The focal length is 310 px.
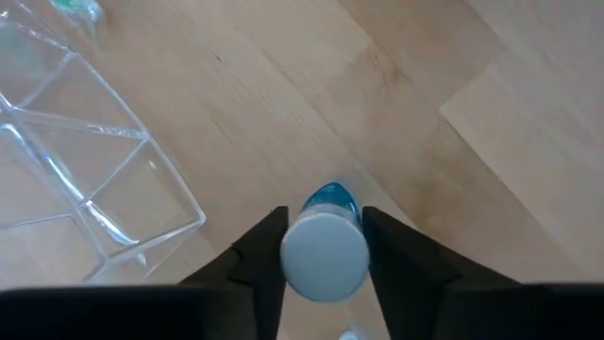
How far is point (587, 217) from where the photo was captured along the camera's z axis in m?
0.15

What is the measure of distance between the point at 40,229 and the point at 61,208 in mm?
20

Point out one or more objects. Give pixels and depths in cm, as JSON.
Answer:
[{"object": "white cap", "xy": [325, 250], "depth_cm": 7.6}]

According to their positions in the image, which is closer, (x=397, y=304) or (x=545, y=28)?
(x=397, y=304)

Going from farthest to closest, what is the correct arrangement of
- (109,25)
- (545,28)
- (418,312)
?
(109,25), (545,28), (418,312)

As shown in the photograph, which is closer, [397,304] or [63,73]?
[397,304]

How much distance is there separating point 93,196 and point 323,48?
158 mm

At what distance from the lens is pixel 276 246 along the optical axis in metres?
0.08

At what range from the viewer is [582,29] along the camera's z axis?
15.3cm

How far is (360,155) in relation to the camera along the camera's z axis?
165 millimetres

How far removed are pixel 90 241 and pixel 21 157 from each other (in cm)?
6.7

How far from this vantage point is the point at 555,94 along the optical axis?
0.15m

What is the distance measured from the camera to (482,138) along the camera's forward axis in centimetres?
15.9

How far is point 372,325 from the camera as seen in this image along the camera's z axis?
6.49 inches

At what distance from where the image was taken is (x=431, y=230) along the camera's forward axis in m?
0.16

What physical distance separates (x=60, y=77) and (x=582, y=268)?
30.7 cm

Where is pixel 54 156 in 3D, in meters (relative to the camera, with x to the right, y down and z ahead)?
(-0.148, -0.007, 0.183)

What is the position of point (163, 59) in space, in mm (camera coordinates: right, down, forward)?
(-78, -62, 175)
